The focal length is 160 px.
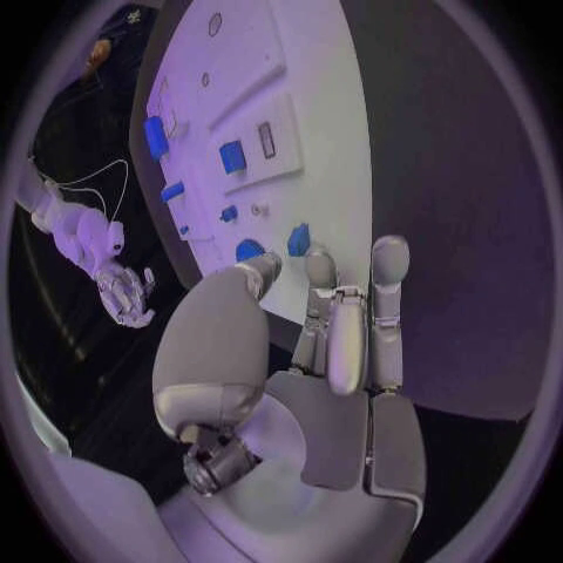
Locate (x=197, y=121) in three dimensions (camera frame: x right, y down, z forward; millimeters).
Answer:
(-107, -159, 141)

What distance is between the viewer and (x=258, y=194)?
156 millimetres

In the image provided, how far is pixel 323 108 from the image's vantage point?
0.084 metres

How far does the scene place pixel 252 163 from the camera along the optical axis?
0.131 meters

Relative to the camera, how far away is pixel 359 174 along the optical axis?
0.317 feet

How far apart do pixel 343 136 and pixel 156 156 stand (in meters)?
0.300

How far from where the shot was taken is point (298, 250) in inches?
5.42

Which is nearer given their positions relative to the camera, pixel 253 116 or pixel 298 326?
pixel 253 116

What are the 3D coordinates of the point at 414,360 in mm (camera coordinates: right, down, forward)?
(160, 78, 147)

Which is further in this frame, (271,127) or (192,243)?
(192,243)

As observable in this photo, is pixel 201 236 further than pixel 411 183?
Yes

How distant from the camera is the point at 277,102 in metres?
0.091

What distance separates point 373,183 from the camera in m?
0.095

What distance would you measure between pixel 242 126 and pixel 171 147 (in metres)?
0.186

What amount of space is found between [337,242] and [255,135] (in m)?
0.105

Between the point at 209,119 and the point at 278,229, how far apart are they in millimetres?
128

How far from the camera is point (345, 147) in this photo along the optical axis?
0.301 ft

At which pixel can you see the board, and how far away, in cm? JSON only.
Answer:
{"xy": [318, 106], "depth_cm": 8.5}
